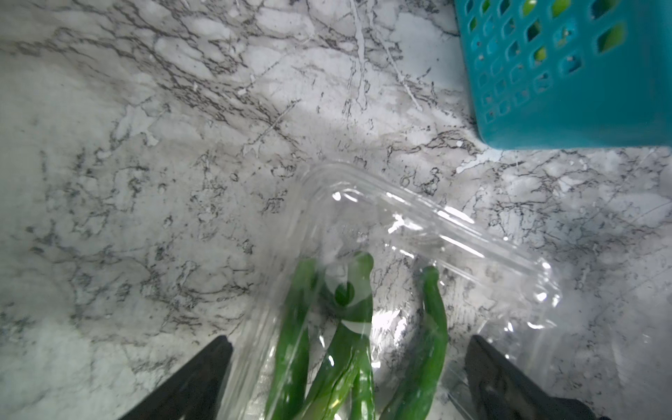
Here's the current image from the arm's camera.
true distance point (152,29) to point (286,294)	15 cm
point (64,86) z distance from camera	12 cm
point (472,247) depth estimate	16 cm
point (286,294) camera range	14 cm
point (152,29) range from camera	12 cm
